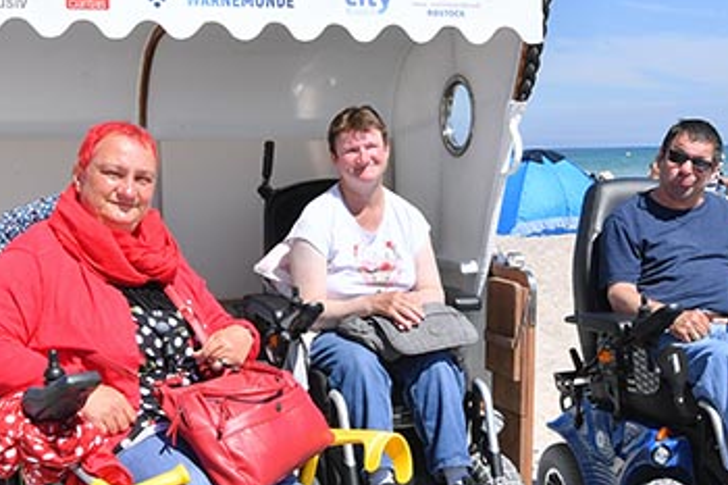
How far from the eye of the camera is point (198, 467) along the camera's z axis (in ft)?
9.88

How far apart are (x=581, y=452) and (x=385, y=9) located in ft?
6.14

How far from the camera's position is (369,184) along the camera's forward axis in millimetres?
4505

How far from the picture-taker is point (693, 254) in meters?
4.75

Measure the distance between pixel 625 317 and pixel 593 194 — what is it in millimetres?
605

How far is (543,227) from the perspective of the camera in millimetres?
20292

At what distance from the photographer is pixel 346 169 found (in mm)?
4488

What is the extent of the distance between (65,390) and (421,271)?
206 centimetres

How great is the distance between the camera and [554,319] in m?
10.5

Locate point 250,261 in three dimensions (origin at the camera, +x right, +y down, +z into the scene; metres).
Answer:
(-0.51, 0.08, 5.84)

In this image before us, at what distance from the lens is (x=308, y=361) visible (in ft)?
14.2

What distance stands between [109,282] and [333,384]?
1.12 m

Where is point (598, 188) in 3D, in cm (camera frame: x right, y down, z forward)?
(89, -20, 506)

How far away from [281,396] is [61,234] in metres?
0.70

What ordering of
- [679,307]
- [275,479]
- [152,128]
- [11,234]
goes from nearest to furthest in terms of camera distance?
[275,479]
[11,234]
[679,307]
[152,128]

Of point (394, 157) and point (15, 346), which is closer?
point (15, 346)

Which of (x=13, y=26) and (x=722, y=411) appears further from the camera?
(x=13, y=26)

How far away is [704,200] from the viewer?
16.0 ft

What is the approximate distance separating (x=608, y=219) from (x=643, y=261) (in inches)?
7.7

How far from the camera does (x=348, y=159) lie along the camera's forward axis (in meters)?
4.46

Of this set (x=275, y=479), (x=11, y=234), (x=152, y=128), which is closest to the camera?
(x=275, y=479)

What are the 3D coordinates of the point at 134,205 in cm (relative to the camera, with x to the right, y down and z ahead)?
(-59, -10, 333)

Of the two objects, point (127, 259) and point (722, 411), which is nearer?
point (127, 259)
